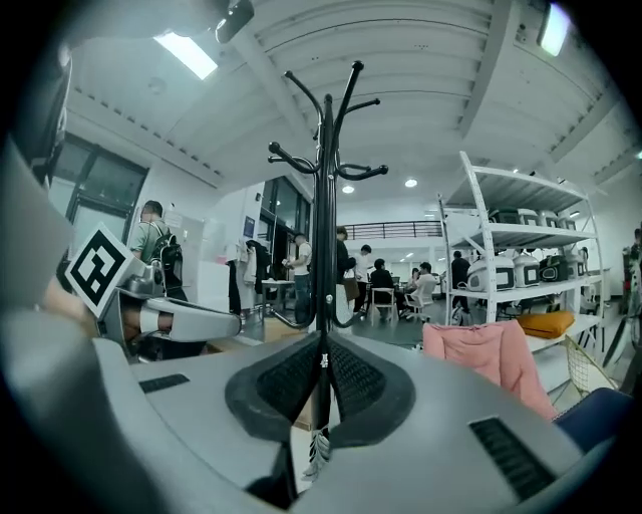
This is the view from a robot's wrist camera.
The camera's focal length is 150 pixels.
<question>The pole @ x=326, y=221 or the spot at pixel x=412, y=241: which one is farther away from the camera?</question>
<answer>The spot at pixel x=412, y=241</answer>
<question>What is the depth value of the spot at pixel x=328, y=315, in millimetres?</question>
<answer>266 millimetres</answer>
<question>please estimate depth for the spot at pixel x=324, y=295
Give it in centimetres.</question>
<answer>27.4 centimetres</answer>
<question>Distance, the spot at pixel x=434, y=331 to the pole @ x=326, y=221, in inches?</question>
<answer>35.9 inches</answer>
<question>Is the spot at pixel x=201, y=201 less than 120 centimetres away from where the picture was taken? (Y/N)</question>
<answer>N</answer>
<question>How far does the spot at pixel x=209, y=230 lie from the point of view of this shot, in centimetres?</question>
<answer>205.5 centimetres</answer>
